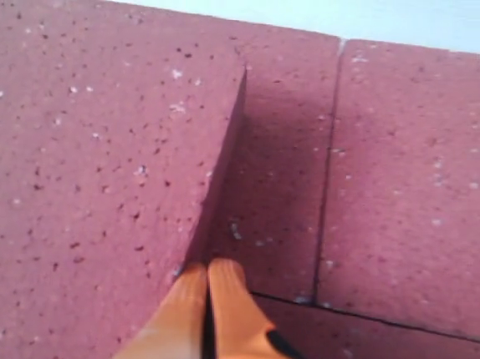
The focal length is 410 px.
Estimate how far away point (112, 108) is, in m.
0.133
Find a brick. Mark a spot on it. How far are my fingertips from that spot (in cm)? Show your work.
Where the fingertips would meet: at (209, 290), depth ≈ 12.0 cm
Brick: at (400, 256), depth ≈ 15.3 cm
Forward = object depth − fingertip depth = 15.3 − 12.0 = 3.3 cm
Right of the fingertips ≈ 7.0 cm
Down from the fingertips ≈ -0.4 cm
Total distance = √(forward² + right² + down²) = √(3.3² + 7.0² + (-0.4)²) = 7.7 cm
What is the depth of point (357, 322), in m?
0.147
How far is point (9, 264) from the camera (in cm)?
11.6
